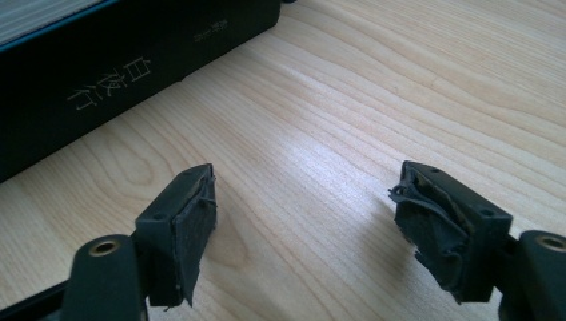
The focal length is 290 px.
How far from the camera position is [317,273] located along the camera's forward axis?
97mm

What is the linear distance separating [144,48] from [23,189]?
72 millimetres

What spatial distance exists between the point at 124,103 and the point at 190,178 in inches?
2.73

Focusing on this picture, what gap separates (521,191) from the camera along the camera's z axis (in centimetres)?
11.1

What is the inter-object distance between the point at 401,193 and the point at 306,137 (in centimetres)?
4.6

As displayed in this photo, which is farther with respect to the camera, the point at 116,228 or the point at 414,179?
the point at 116,228

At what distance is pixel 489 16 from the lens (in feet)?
0.539

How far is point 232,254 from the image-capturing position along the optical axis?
0.100 meters

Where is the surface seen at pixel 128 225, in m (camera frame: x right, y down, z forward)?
(-0.056, 0.024, 0.105)

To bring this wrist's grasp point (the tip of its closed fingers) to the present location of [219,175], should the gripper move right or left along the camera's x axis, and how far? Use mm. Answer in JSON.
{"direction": "left", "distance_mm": 34}

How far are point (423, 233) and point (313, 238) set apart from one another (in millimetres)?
38

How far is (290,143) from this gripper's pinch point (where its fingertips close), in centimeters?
1.8

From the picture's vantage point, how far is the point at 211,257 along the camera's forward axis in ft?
0.326

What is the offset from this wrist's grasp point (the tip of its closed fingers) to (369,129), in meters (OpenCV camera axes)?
(0.029, -0.020, 0.014)

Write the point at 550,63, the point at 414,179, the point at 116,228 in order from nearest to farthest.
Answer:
the point at 414,179
the point at 116,228
the point at 550,63

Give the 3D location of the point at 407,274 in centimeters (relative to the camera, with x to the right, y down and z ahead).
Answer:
(4.2, 3.8, 9.6)

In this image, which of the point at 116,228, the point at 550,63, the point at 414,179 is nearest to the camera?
the point at 414,179

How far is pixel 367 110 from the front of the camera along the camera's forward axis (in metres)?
0.131

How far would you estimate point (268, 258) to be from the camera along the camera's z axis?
99mm

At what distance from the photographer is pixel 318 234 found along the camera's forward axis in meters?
0.103

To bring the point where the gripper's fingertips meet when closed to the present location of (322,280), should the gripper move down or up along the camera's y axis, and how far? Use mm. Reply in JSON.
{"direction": "down", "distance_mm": 33}

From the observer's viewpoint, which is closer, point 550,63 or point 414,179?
point 414,179

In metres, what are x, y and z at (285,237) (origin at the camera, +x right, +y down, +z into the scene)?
(0.001, 0.027, 0.103)

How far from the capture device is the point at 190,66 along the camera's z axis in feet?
0.450

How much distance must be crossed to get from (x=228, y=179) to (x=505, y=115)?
0.125 m

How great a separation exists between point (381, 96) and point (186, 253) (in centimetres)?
10.9

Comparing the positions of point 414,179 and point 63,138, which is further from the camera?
point 63,138
